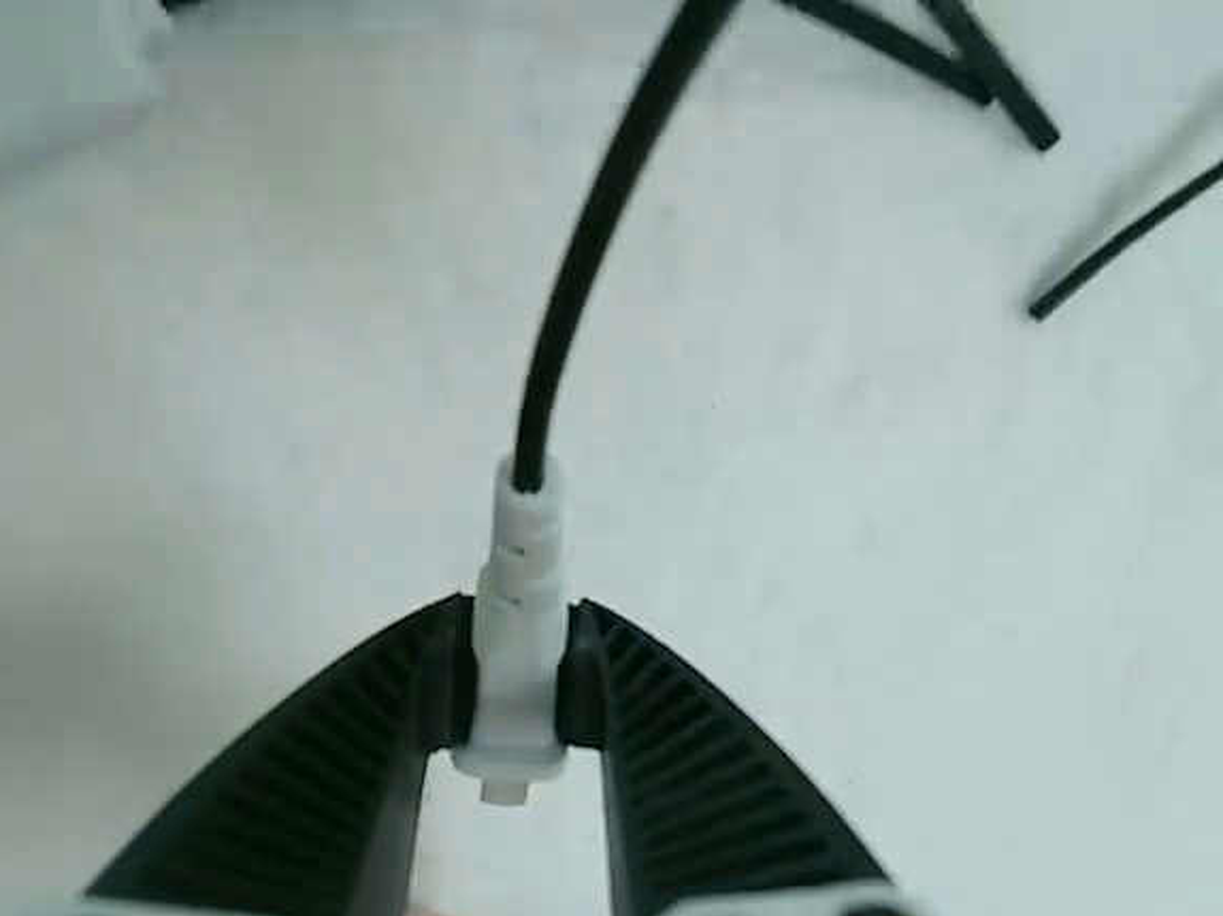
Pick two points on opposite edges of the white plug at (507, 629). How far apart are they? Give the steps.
Physical size ≈ 1.2 cm
Opposite edges: (473, 625), (566, 638)
Size in the image = √((566 − 473)² + (638 − 625)²) = 94 px
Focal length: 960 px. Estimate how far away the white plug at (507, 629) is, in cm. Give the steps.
Distance = focal length × physical size ÷ size in the image = 960 × 1.2 ÷ 94 = 12.3 cm
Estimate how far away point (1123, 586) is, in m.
0.221
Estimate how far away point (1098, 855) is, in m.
0.243
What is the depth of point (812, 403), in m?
0.205
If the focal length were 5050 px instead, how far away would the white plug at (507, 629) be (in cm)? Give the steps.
Distance = focal length × physical size ÷ size in the image = 5050 × 1.2 ÷ 94 = 64.5 cm
